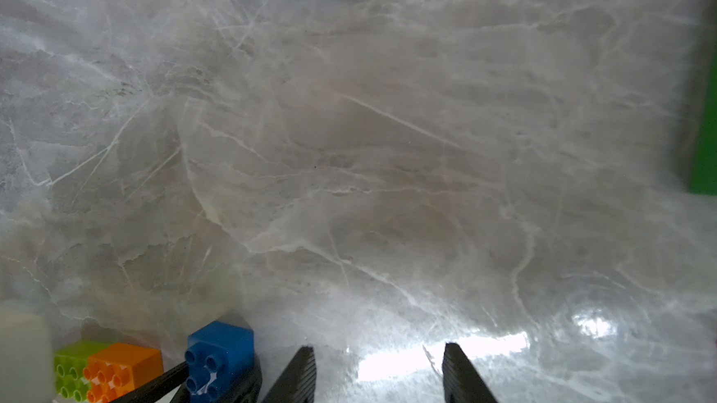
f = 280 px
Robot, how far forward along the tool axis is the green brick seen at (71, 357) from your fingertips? 7.1 centimetres
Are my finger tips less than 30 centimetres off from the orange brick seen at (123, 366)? yes
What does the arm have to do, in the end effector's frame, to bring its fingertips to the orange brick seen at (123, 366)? left by 16.8 centimetres, then down by 8.5 centimetres, then forward by 5.7 centimetres
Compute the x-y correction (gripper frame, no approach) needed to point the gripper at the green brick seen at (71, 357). left by 22.3 centimetres, then down by 9.7 centimetres
